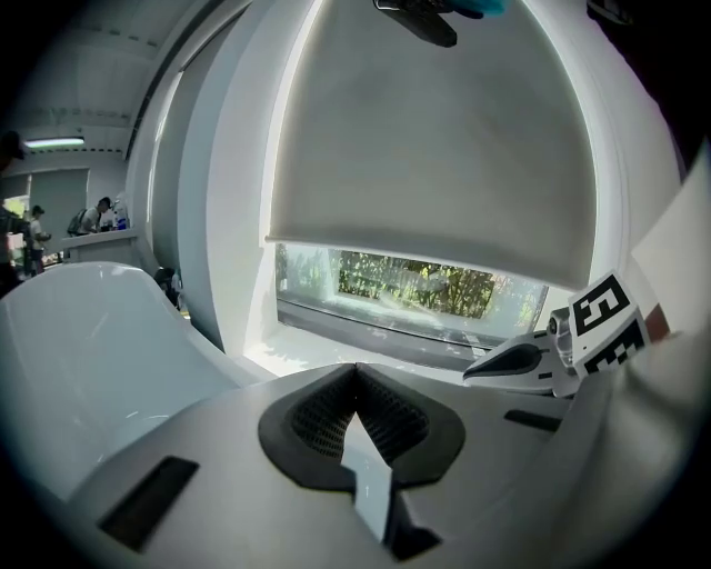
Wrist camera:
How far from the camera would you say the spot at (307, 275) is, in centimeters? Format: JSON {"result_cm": 81.2}
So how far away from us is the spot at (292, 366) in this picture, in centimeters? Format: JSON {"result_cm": 41.6}
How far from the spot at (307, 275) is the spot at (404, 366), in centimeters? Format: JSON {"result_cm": 59.9}
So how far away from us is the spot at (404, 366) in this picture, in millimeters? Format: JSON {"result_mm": 446}
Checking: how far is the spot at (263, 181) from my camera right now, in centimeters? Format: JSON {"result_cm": 36.6}
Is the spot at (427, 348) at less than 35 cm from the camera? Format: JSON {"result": false}
